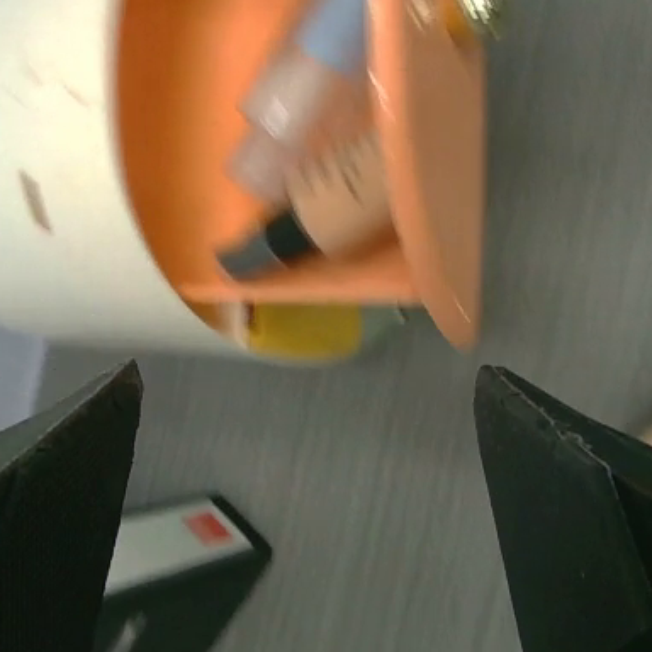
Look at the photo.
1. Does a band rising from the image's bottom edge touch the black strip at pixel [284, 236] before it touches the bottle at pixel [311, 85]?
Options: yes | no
yes
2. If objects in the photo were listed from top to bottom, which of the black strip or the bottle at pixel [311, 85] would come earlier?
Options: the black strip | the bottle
the bottle
